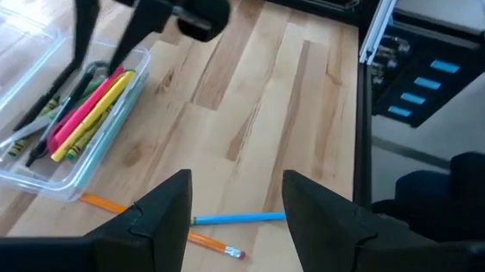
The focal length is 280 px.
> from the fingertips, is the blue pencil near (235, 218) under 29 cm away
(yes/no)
Yes.
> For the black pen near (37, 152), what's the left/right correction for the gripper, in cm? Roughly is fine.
From here, 20 cm left.
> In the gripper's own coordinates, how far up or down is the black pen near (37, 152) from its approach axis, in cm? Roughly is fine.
The TCP, moving up or down in the tool frame to center on the black pen near (37, 152), needs to go 6 cm down.
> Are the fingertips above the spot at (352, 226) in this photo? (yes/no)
Yes.
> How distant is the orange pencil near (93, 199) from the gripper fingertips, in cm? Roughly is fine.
The fingertips are 22 cm from the orange pencil near (93, 199).
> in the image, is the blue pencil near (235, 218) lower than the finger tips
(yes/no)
Yes.
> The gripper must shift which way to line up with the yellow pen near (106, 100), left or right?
My answer: left.
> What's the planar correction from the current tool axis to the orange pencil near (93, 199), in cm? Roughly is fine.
To center the orange pencil near (93, 199) on the tool axis, the gripper moves 13 cm left and 10 cm down.
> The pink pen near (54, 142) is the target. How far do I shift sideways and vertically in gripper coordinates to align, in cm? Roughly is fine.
The alignment correction needed for the pink pen near (54, 142) in gripper coordinates is 18 cm left and 5 cm down.
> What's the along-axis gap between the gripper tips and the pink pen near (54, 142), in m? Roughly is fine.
Looks like 0.18 m.
